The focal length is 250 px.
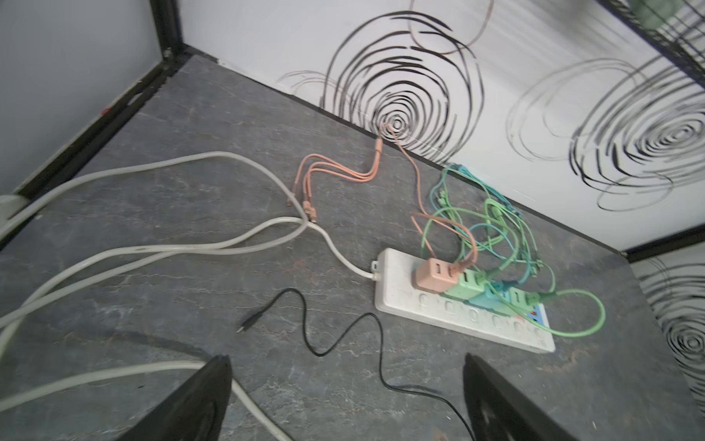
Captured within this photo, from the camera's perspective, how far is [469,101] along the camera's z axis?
0.483m

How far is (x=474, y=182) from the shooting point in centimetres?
58.4

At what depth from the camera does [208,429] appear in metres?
0.079

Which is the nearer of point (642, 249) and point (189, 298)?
point (189, 298)

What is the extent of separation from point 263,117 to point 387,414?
1.436 feet

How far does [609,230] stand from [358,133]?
2.328 ft

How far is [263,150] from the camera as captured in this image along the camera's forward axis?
0.389 m

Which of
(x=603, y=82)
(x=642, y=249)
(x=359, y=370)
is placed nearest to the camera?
(x=359, y=370)

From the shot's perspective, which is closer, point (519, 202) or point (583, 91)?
point (583, 91)

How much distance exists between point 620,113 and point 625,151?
0.312 ft

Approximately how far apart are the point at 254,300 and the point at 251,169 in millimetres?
178

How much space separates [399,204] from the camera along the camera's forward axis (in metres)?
0.450

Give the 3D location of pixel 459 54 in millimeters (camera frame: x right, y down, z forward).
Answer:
(180, -262, 429)

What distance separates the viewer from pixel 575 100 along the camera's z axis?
17.92 inches

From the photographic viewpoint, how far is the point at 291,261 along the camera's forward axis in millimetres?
324

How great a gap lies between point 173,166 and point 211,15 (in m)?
0.285

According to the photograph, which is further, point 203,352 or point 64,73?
point 64,73

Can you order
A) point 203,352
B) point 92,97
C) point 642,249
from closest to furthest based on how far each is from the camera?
point 203,352
point 92,97
point 642,249

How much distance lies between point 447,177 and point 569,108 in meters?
0.233

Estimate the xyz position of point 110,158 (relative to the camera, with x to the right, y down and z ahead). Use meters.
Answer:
(-0.290, -0.069, 0.295)

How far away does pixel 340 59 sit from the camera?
458mm

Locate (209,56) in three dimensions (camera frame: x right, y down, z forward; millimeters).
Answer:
(-266, -283, 462)

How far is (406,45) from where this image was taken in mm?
431
